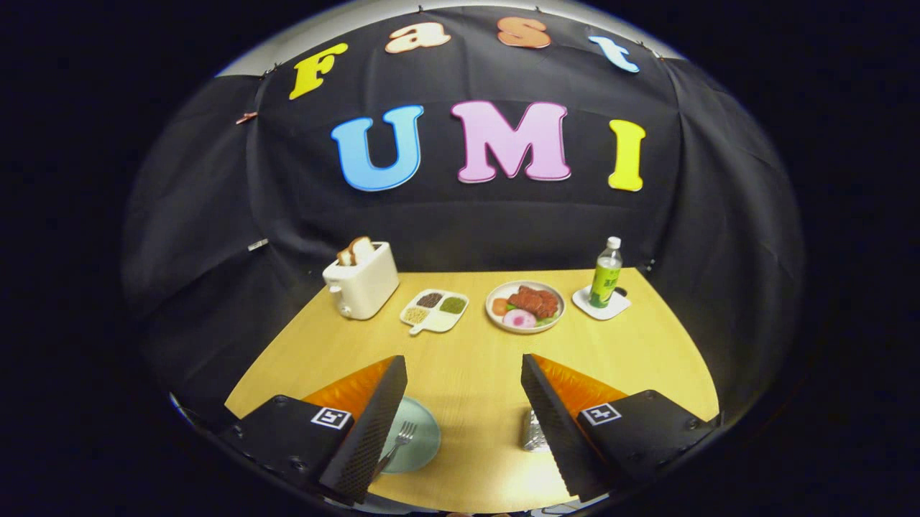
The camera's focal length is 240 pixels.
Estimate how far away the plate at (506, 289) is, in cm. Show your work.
Actual size: about 20.7 cm
Edge pixels: (485, 307), (565, 307)
Size in the image = 565 - 485 = 80 px
Depth = focal length * actual size / size in the image = 240 * 20.7 / 80 = 62.1 cm
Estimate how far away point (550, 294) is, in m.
0.599
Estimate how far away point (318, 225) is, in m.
0.788
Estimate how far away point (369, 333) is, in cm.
55.3
